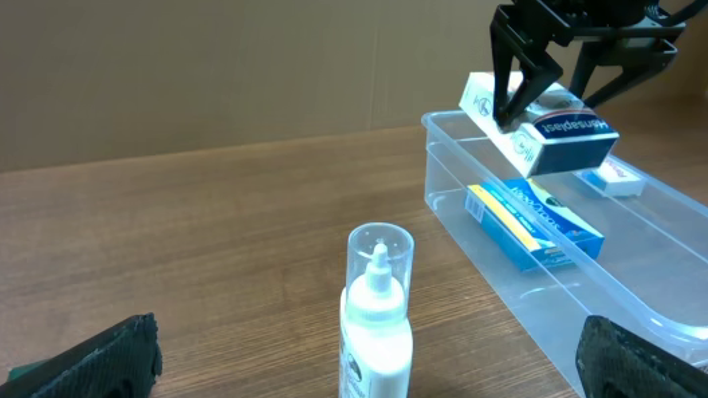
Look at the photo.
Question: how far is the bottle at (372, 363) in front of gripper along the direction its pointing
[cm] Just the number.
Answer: 6.0

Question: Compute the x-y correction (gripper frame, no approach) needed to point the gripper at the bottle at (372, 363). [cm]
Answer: 0.1 right, 7.7 down

